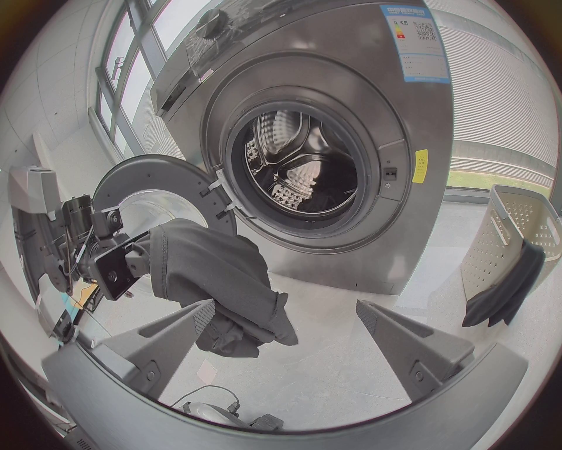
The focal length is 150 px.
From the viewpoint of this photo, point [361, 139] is 195 mm away.
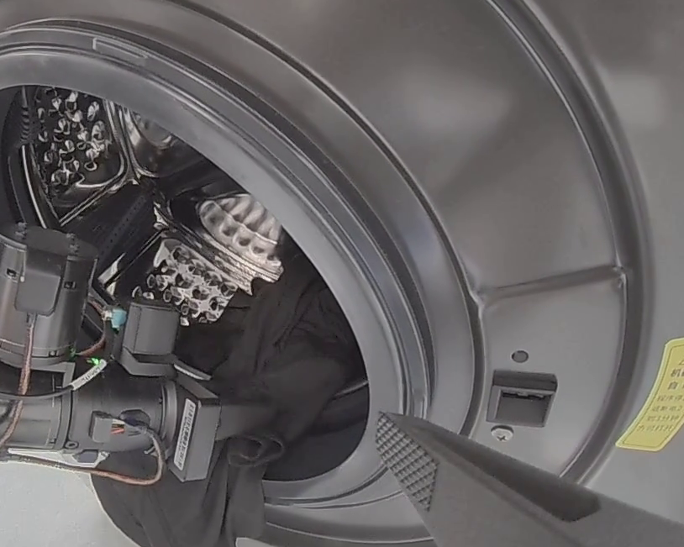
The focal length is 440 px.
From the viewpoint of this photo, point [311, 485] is 259 mm away.
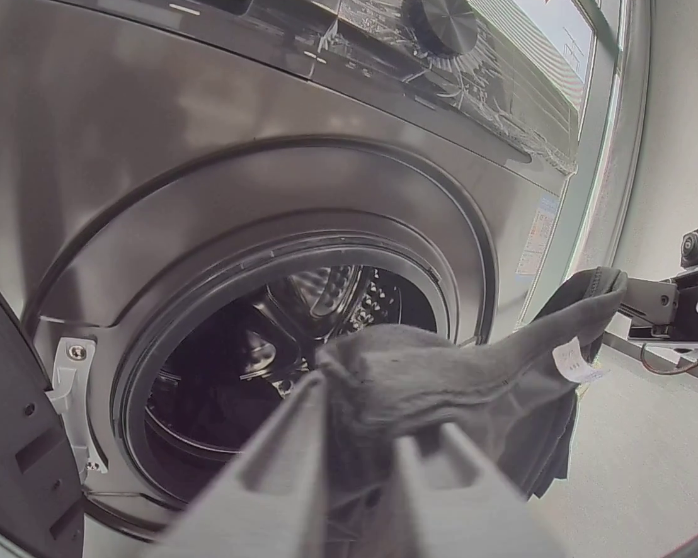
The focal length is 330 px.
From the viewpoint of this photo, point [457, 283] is 330 mm away.
